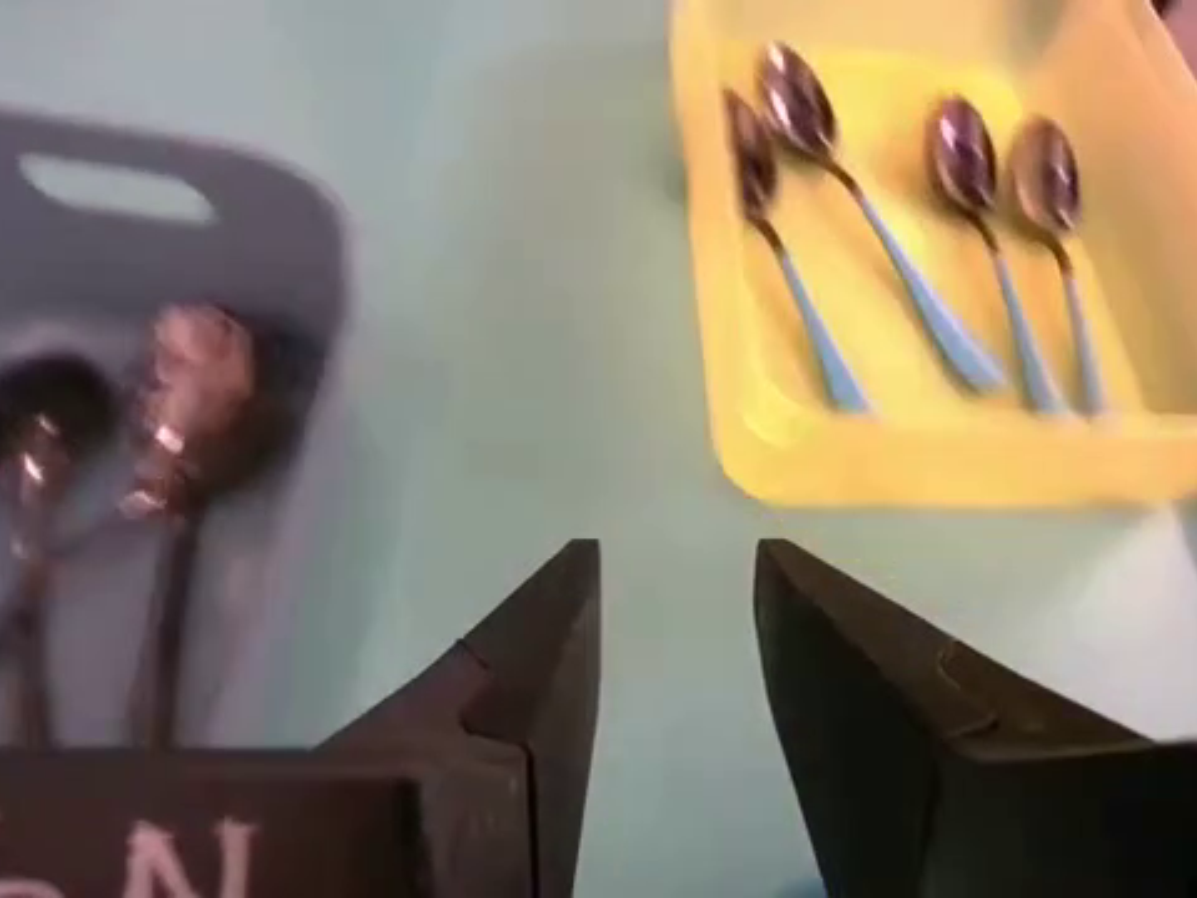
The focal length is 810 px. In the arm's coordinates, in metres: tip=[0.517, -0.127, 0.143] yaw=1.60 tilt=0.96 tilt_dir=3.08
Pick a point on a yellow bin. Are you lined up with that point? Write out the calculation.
Yellow bin: pixel (998, 450)
Where the gripper would land, going straight down: (595, 780)
Gap right in the image: about 0.106 m
Gap up in the image: about 0.078 m
Image right, in the arm's axes = (cos(yaw), sin(yaw)) = (cos(1.60), sin(1.60)) = (-0.029, 1.000)
Image up, in the arm's axes = (-sin(yaw), cos(yaw)) = (-1.000, -0.029)
Move = gap right * image right + gap up * image up = 0.106 * (-0.029, 1.000) + 0.078 * (-1.000, -0.029) = (-0.081, 0.104) m
Target = tip + move = (0.517, -0.127) + (-0.081, 0.104) = (0.436, -0.023) m
Distance to move = sqrt((-0.081)^2 + 0.104^2) = 0.132 m
Lined up (within 0.02 m)? 0.132 >= 0.02, so no
